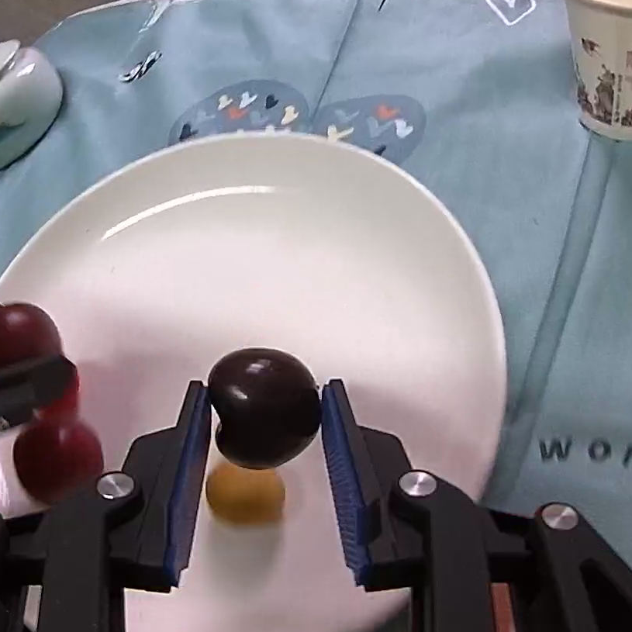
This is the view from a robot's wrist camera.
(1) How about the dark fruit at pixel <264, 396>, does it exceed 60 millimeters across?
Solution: No
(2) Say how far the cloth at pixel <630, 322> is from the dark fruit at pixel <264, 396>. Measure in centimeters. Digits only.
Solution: 16.3
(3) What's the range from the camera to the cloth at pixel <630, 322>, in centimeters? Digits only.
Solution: 16.0
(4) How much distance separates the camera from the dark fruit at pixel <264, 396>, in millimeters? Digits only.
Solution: 114
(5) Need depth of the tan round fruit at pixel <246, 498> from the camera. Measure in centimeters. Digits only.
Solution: 14.8
